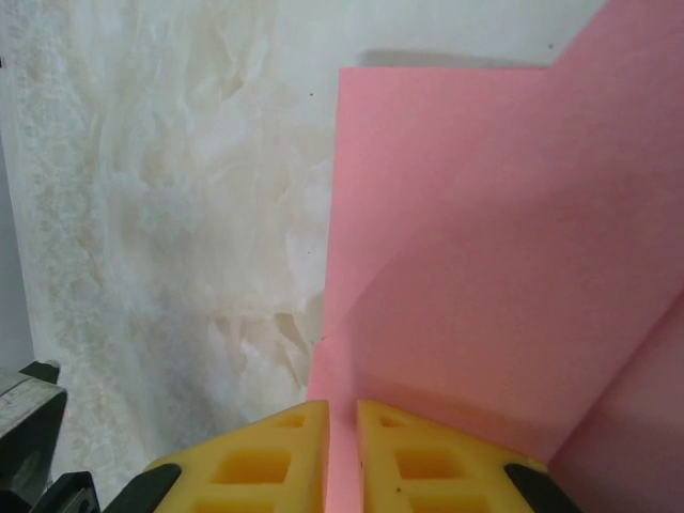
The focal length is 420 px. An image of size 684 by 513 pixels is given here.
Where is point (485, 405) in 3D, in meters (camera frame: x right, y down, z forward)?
(0.023, 0.023, 0.068)

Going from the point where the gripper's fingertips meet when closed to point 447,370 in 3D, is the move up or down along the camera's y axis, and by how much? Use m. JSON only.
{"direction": "up", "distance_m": 0.017}

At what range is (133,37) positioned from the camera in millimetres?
166

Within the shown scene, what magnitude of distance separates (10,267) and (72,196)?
301 mm

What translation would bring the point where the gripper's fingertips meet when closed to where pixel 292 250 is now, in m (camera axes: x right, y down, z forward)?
(-0.014, -0.038, 0.016)

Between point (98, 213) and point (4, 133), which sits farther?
point (4, 133)

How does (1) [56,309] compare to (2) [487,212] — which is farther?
(1) [56,309]

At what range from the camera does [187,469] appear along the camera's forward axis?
62 millimetres

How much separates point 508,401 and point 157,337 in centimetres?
16.2

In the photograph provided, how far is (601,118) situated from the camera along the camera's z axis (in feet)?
0.17

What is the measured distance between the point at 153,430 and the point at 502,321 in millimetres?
199

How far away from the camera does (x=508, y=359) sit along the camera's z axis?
2.51 inches

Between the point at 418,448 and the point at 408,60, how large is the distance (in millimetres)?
69

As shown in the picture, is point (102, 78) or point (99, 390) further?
point (99, 390)

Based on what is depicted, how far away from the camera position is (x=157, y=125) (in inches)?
6.26

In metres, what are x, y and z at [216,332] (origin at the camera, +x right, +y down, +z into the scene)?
(-0.044, 0.025, 0.145)

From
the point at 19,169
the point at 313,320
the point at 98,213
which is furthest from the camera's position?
the point at 19,169

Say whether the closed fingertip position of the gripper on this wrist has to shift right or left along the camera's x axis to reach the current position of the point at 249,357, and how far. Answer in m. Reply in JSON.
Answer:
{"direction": "left", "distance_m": 0.030}

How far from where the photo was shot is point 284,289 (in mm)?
114

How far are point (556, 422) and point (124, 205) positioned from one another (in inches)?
7.71

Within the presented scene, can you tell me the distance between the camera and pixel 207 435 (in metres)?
0.16

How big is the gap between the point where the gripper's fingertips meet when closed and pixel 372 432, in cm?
2.1

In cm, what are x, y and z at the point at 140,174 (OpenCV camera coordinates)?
(-8.5, -3.7, 17.7)

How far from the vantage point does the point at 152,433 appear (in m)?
0.21

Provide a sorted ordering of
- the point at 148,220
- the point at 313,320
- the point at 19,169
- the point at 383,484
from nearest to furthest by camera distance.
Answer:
the point at 383,484
the point at 313,320
the point at 148,220
the point at 19,169

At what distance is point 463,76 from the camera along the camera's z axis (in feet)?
0.22

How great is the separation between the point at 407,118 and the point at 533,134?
0.02 m
